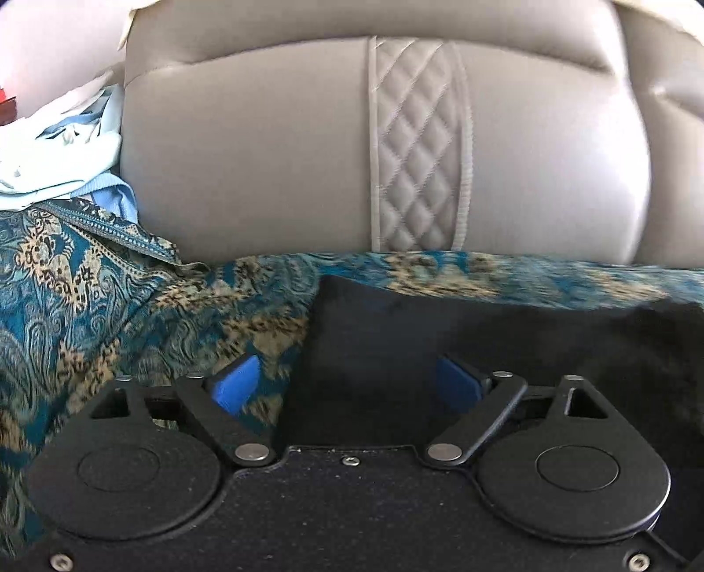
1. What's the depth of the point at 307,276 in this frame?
It's roughly 30.7cm from the lens.
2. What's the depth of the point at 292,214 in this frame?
It's roughly 31.2cm from the lens.
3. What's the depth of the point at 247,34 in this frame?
It's roughly 28.1cm from the lens.
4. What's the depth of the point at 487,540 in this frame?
It's roughly 3.6cm from the lens.
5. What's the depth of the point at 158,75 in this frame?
It's roughly 29.3cm from the lens.
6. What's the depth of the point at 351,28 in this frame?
It's roughly 27.8cm from the lens.
